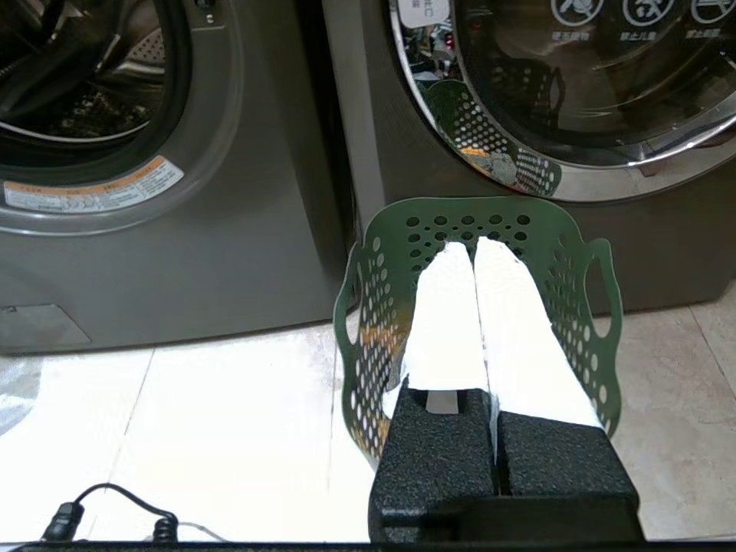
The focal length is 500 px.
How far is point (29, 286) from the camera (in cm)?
71.9
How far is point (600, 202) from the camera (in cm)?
63.4
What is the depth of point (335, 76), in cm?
54.6
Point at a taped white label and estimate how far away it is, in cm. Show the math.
Location: (96, 198)
Edge pixels: (9, 204), (183, 174)
Size in pixels = sqrt((183 - 9)**2 + (204 - 174)**2) = 177 px
Physical size ~ 23.4 cm
Distance from the camera = focal length * physical size / size in pixels = 500 * 23.4 / 177 = 66.1 cm
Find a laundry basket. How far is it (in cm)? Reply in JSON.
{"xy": [420, 223], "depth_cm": 66.3}
